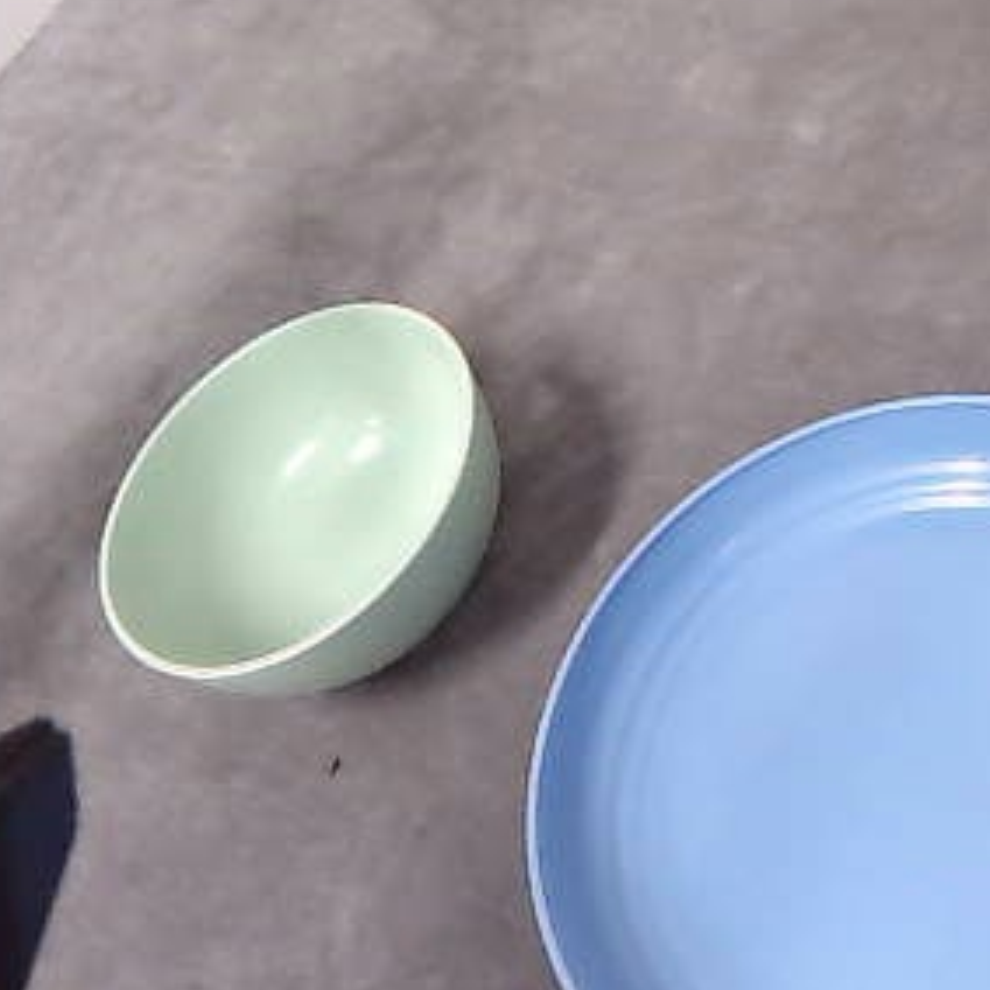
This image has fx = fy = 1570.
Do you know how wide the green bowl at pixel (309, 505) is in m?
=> 0.13
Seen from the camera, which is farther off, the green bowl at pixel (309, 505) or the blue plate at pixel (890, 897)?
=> green bowl
